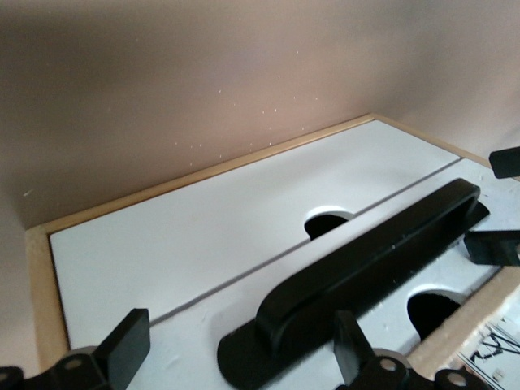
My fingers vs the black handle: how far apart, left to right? 0.067 meters right.
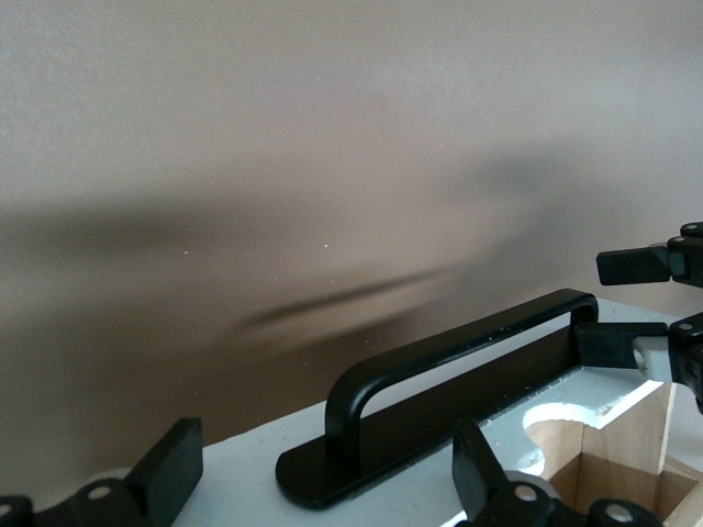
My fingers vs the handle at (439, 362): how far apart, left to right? 0.044 meters right.
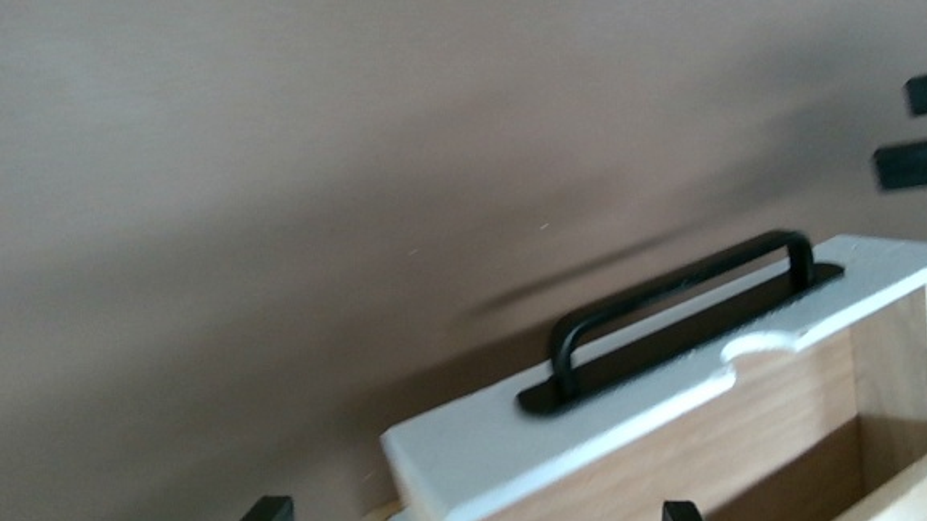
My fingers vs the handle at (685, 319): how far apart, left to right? 0.097 meters right.
